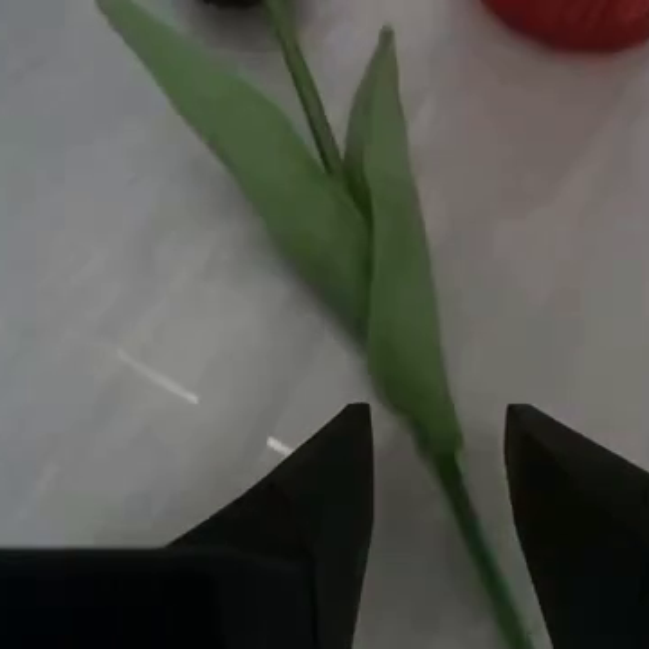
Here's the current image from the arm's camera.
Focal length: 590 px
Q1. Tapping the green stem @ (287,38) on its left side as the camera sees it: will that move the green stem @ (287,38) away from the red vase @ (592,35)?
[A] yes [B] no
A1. B

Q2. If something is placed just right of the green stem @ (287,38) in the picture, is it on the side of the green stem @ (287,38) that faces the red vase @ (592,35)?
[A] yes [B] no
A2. A

